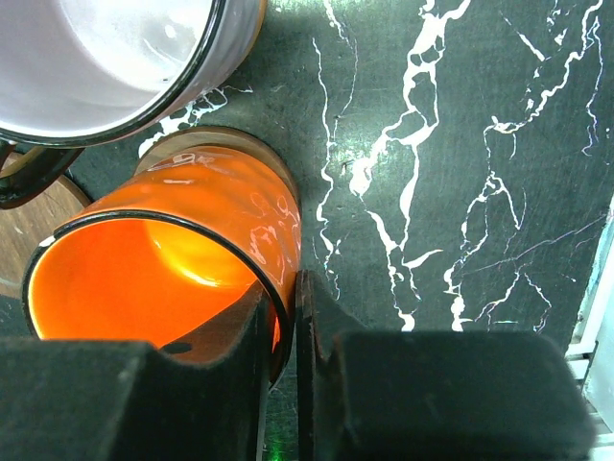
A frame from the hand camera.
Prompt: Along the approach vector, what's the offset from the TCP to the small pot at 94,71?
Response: 61 mm

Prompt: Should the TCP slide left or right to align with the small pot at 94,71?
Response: Left

